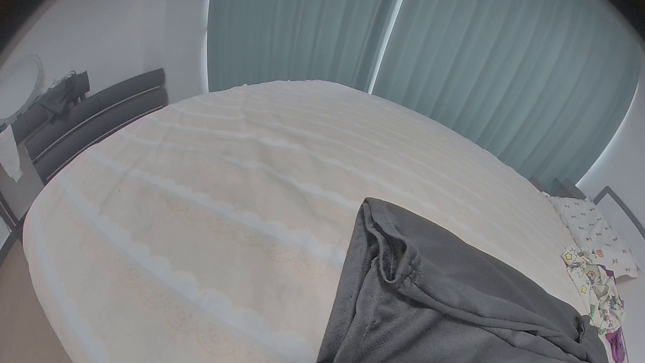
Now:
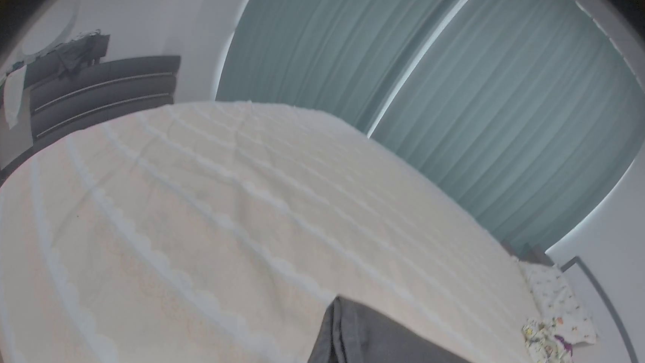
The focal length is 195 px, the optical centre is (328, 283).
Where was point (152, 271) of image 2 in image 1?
[196, 205]
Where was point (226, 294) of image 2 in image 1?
[263, 209]
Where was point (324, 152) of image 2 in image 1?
[328, 109]
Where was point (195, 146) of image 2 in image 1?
[208, 125]
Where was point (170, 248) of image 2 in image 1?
[209, 188]
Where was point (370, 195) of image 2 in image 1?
[381, 135]
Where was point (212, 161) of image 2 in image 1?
[228, 131]
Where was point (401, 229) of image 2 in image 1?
[418, 159]
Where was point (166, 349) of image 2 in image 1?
[215, 253]
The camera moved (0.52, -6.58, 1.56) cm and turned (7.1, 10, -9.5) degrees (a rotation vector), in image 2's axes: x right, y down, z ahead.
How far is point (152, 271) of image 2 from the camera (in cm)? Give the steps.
In image 1: (196, 205)
Lens distortion: too large to triangulate
Depth ~ 12.4 cm
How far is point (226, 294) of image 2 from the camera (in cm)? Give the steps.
In image 1: (263, 209)
Lens distortion: too large to triangulate
Depth ~ 14.5 cm
